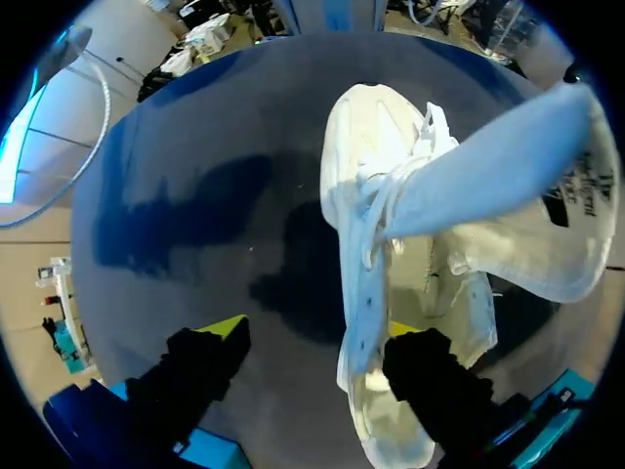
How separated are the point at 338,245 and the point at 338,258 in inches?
0.44

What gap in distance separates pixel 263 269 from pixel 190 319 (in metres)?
0.123

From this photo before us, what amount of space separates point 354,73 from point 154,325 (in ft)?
1.405

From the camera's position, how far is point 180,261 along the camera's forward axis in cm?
21.0

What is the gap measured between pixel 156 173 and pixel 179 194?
0.228ft

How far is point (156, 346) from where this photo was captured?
0.730ft

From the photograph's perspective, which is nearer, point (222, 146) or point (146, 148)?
point (222, 146)

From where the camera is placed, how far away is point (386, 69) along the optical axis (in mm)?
172

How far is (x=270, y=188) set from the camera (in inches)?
7.52

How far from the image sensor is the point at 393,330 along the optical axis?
84 millimetres

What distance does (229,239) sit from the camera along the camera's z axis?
19.8 cm

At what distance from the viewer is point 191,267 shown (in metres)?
0.206

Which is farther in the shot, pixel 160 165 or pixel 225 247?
pixel 160 165

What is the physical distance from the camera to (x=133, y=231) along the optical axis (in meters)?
0.229

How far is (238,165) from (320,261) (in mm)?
129

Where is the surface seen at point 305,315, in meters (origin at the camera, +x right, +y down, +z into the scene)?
(-0.005, 0.071, 0.184)

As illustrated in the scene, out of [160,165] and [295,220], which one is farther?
[160,165]

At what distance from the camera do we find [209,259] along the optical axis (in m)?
0.202

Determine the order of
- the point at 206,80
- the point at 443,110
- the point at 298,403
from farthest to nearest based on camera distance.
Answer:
the point at 206,80
the point at 298,403
the point at 443,110

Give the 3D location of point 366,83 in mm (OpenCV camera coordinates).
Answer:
(63, -174, 176)

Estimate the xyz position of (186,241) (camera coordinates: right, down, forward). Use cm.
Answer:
(-14.4, 0.3, 20.8)

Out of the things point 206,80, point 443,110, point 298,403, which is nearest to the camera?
point 443,110

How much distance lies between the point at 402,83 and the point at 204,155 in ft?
0.809
